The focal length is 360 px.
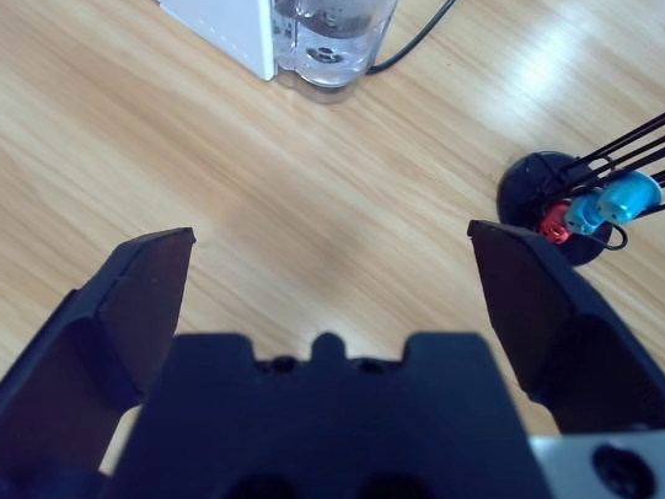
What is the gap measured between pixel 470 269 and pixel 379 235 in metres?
0.09

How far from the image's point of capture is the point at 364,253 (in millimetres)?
314

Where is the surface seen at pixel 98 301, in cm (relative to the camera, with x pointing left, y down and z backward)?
(4.6, 1.0, -7.2)

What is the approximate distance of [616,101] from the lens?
375mm

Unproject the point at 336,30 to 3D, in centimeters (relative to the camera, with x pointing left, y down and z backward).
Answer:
(-0.3, -15.1, -25.0)

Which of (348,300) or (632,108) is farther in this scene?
(632,108)

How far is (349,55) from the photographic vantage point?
281 millimetres

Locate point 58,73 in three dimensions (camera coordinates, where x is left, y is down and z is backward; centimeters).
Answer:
(23.8, -15.4, -31.0)

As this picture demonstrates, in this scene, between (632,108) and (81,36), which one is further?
(632,108)

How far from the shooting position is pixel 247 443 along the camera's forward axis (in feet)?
0.15

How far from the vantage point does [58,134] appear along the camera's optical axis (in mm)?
300

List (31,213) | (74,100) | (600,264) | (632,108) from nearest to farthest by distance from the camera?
(31,213)
(74,100)
(600,264)
(632,108)

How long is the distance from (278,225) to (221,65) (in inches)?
6.22

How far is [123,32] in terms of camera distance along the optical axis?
32.4 cm

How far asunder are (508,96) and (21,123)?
0.44m

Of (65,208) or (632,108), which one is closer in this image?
(65,208)

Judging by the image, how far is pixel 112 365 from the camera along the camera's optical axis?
76mm

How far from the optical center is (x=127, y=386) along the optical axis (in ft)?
0.26

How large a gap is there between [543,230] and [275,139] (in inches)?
9.54

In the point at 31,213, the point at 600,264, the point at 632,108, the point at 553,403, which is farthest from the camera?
the point at 632,108

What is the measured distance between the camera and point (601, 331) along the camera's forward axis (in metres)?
0.07

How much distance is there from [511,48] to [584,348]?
15.59 inches

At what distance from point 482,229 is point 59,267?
31.1 cm
